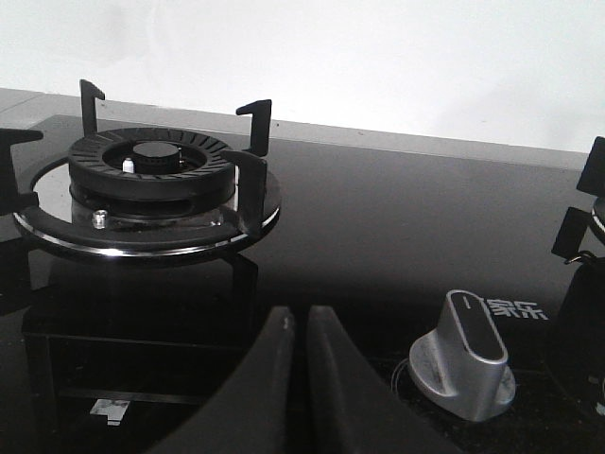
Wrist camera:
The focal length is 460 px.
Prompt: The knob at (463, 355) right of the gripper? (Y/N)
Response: Y

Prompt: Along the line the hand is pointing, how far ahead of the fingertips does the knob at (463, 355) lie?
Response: 4.9 centimetres

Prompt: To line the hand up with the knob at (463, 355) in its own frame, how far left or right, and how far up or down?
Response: 6.2 centimetres to the right; 4.3 centimetres down

